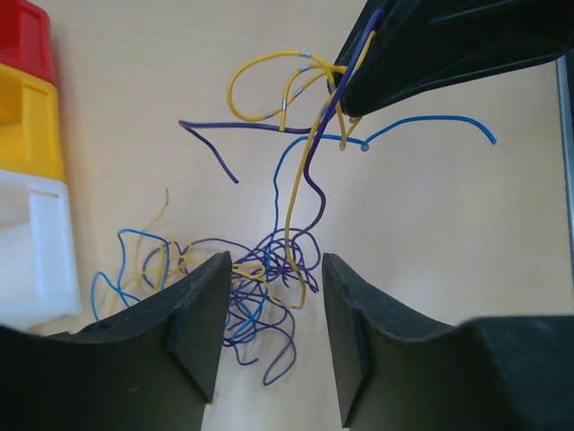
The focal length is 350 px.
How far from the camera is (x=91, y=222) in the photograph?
32.7 centimetres

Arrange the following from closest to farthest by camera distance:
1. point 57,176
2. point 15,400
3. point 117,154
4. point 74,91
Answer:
point 15,400 → point 57,176 → point 117,154 → point 74,91

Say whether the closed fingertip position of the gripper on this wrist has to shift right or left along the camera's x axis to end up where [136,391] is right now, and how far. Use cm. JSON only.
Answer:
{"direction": "left", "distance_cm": 1.7}

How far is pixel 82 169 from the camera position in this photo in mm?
350

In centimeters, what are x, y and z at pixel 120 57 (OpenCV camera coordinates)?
(-20.2, -19.5, 41.6)

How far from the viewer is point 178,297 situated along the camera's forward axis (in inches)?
3.72

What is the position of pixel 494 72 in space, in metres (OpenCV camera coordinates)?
(0.073, -0.053, 0.124)

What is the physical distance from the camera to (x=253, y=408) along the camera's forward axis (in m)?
0.266

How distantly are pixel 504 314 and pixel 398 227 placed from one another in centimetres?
11.6

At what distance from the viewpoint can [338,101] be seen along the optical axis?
12.5 centimetres

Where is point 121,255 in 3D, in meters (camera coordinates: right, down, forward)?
(-0.151, 0.031, 0.314)

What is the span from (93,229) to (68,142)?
110 mm

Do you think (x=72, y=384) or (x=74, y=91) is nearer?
(x=72, y=384)

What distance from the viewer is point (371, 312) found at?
0.271 ft

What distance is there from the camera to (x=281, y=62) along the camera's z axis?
0.418 m

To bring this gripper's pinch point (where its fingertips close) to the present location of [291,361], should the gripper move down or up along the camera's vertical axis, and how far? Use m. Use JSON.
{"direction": "down", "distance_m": 0.096}

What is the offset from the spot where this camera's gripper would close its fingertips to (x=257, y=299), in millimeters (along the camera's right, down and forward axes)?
(-21, 51, 151)

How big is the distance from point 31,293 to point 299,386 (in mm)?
238

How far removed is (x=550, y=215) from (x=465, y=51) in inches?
11.81

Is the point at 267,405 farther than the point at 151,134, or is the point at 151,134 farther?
the point at 151,134

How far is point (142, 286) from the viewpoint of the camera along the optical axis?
0.993ft

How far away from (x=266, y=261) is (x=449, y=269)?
0.166m

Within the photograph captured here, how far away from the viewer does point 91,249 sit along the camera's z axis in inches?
12.44

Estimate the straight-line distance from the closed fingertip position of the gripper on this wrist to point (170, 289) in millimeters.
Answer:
57

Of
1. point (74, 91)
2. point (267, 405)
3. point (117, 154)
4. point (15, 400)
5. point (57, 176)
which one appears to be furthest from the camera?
point (74, 91)

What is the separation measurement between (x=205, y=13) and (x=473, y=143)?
0.368 m
